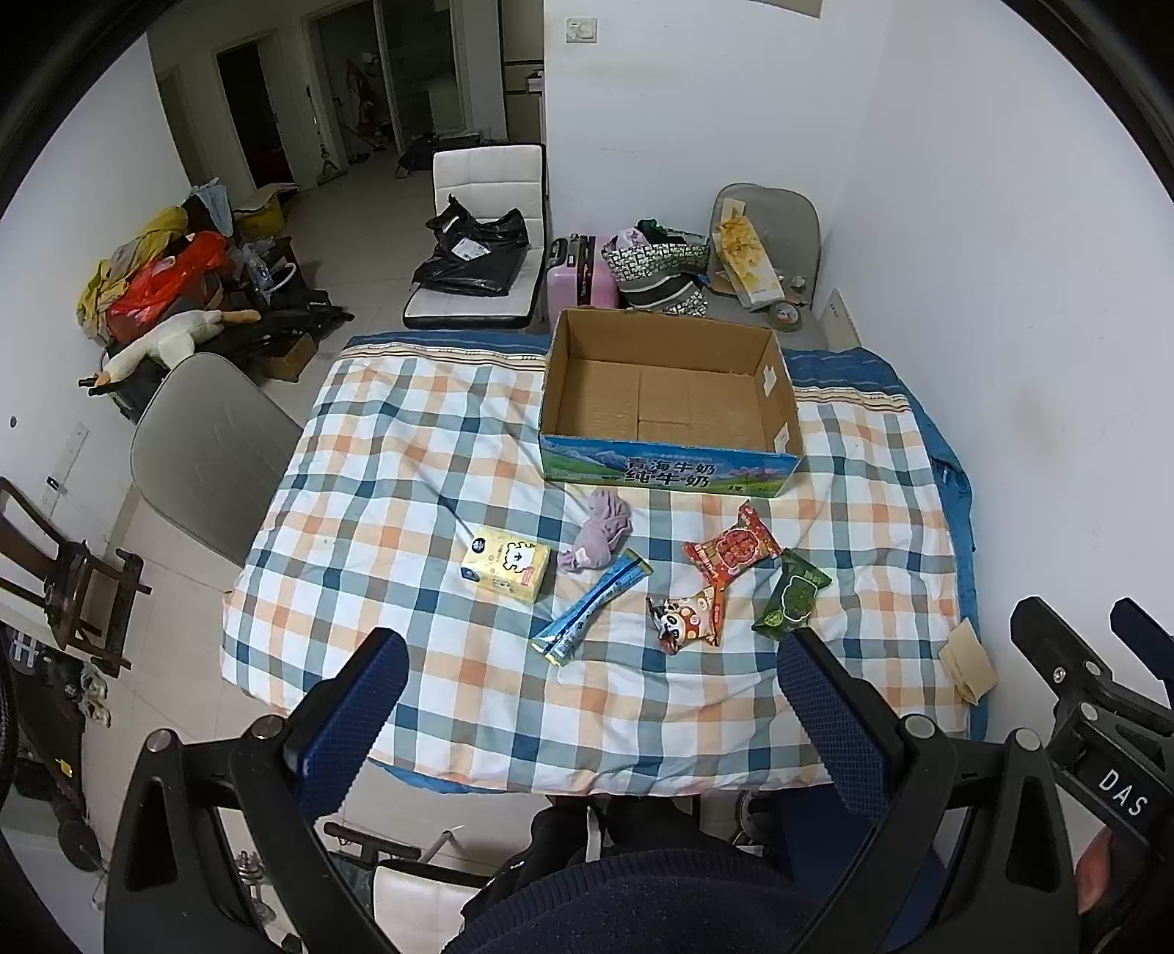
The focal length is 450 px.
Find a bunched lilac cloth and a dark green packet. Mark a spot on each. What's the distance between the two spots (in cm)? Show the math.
Bunched lilac cloth: pixel (599, 533), depth: about 53.4 cm
Dark green packet: pixel (793, 595), depth: about 50.7 cm
Offset in the image plane: about 25.2 cm
Depth offset = 53.4 - 50.7 = 2.7 cm
Straight-line distance = sqrt(offset in the image plane^2 + depth offset^2) = sqrt(25.2^2 + 2.7^2) = 25.3 cm
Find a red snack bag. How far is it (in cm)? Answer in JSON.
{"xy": [734, 551], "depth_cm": 54.7}
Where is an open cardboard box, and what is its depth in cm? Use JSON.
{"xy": [668, 397], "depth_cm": 68.4}
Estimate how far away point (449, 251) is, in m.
1.290
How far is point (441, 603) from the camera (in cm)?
50.6
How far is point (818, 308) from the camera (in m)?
1.316
